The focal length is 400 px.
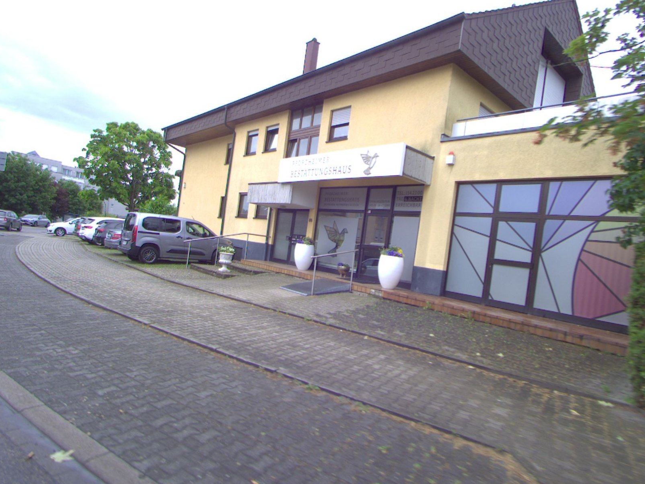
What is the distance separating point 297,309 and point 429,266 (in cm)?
407

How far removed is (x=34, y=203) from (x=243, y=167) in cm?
5133

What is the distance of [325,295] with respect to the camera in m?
10.0

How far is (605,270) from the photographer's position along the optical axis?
7650mm

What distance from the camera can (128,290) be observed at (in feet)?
29.0

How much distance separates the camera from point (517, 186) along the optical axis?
9.13 m

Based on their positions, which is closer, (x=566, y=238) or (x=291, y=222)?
(x=566, y=238)

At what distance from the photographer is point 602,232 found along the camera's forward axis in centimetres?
775

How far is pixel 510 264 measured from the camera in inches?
352

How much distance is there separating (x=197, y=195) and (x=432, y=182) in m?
17.2

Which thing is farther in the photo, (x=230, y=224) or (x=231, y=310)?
(x=230, y=224)

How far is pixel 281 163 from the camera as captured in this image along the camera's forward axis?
16.4 m

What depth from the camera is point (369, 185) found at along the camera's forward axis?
12.5 m

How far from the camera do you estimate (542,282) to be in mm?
8477

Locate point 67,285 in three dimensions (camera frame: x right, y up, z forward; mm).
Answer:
(-5480, -909, 8640)

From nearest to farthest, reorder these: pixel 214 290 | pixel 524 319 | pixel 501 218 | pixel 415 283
pixel 524 319, pixel 501 218, pixel 214 290, pixel 415 283

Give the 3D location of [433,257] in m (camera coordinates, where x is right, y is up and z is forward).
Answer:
(2.93, -0.41, 10.44)

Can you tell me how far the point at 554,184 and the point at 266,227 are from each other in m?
11.0

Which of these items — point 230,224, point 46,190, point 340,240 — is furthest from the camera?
point 46,190

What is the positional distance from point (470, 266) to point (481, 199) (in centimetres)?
162

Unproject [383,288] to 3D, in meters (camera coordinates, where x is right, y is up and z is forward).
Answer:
(1.61, -1.20, 10.45)

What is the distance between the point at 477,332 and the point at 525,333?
2.94 feet
